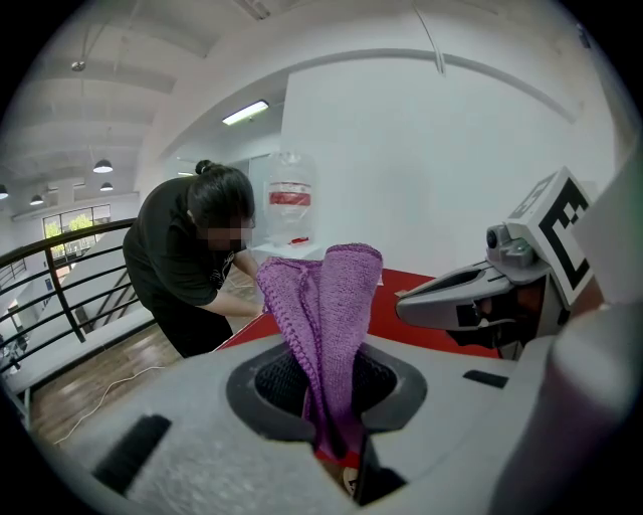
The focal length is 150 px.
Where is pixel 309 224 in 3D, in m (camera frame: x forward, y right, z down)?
(0.751, -0.061, -0.162)

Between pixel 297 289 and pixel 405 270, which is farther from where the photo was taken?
pixel 405 270

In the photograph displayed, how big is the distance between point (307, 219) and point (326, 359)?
701 millimetres

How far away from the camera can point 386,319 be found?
0.427 metres

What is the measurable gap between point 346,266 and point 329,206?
0.837 m

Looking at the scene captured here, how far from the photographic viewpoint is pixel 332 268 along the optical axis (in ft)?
0.290

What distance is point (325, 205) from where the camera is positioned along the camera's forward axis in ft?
2.863

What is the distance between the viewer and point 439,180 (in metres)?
0.628

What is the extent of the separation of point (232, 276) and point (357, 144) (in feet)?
7.668

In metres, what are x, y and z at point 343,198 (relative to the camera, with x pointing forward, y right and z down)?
(0.829, 0.120, -0.333)

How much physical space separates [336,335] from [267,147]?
391.2 cm

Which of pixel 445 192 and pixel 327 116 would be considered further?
pixel 327 116

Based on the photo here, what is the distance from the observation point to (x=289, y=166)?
0.606 metres

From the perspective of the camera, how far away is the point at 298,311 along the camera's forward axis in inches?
2.92

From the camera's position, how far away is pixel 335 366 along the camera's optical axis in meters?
0.065

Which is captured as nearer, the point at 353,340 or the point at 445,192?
the point at 353,340

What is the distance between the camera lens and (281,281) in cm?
7.8

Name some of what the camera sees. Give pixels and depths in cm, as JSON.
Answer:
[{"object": "purple cloth", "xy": [327, 303], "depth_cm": 7.9}]
